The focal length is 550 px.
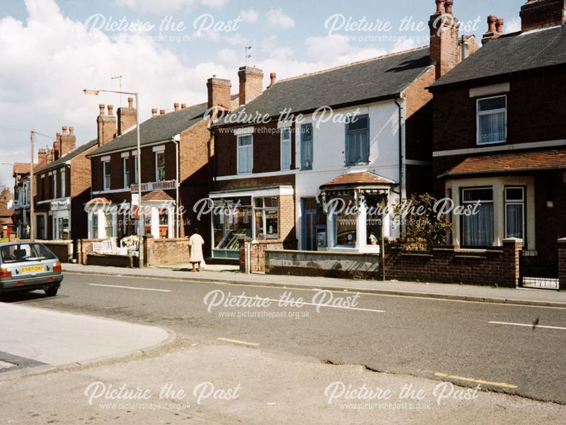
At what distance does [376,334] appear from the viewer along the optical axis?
9.34 metres

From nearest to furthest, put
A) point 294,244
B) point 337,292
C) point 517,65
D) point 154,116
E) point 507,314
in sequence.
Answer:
point 507,314
point 337,292
point 517,65
point 294,244
point 154,116

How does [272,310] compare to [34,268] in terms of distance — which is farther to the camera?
[34,268]

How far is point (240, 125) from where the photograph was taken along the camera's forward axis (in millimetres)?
28328

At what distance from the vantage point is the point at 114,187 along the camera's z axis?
1473 inches

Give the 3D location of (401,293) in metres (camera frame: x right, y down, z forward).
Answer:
(3.12, 2.12, 14.50)

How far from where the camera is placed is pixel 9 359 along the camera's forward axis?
25.4 ft

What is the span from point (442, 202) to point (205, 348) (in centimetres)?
1408

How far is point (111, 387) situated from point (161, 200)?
82.4 feet

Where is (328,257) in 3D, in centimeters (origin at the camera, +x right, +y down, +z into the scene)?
(156, 153, 1886)

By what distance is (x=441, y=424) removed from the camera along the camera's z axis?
5.29 m

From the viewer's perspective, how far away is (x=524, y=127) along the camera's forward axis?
18875 mm

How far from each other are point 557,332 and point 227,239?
804 inches

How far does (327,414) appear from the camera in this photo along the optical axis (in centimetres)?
555

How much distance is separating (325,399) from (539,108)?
15893mm

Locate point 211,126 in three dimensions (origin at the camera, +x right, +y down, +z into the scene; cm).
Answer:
(-388, -468, 2997)

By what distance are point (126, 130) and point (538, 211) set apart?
31.3 m

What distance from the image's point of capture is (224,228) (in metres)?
28.6

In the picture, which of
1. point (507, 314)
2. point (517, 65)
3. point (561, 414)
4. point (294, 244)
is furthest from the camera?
point (294, 244)

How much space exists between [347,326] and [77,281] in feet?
46.5

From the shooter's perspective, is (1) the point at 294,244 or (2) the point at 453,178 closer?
(2) the point at 453,178

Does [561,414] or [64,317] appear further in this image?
[64,317]

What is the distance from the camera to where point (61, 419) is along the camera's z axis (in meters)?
5.41
